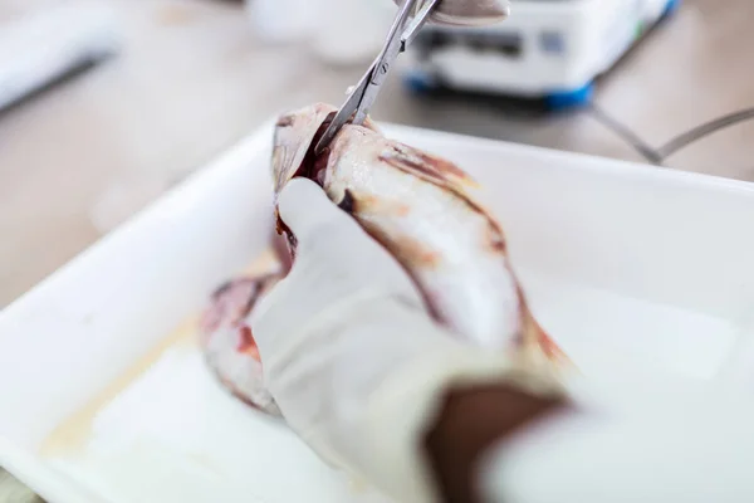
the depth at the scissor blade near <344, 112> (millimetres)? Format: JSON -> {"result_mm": 559}
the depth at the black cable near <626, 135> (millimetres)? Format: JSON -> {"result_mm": 793}
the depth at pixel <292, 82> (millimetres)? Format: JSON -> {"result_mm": 949}
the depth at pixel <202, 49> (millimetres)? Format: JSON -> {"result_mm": 1043}
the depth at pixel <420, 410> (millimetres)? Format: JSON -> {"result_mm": 456}
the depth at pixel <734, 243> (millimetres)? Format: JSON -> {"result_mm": 620}
